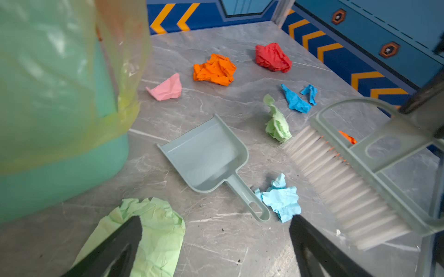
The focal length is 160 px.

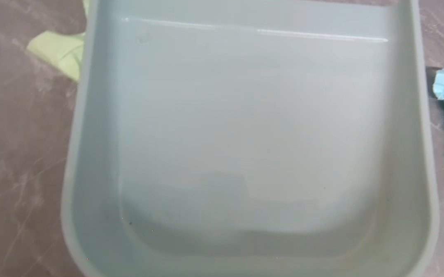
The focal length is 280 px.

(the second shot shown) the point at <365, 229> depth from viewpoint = 10 centimetres
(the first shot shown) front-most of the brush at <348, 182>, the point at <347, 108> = the brush at <348, 182>
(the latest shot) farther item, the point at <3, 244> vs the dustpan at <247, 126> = the point at <3, 244>
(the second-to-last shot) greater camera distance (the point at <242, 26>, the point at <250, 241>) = the point at <242, 26>
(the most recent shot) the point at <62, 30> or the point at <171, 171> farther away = the point at <62, 30>
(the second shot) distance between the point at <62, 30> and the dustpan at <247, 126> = 14 centimetres
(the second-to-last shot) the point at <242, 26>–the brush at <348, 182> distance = 61 centimetres
